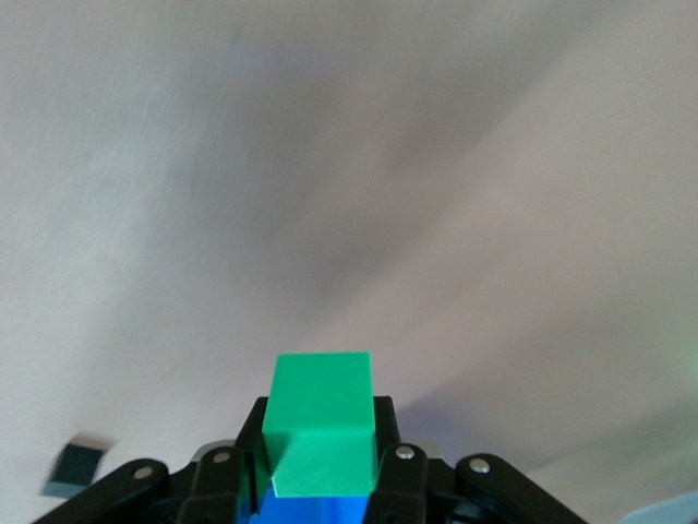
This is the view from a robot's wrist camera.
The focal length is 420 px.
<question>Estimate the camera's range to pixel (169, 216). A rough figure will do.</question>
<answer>24 centimetres</answer>
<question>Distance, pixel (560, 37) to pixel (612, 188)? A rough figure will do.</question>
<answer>10 centimetres</answer>
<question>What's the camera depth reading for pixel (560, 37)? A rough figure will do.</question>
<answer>19 centimetres</answer>
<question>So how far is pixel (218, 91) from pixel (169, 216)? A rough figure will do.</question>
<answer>8 centimetres</answer>
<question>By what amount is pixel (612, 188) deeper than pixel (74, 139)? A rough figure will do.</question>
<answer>4 centimetres</answer>
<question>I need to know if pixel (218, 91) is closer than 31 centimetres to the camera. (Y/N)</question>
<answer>Y</answer>
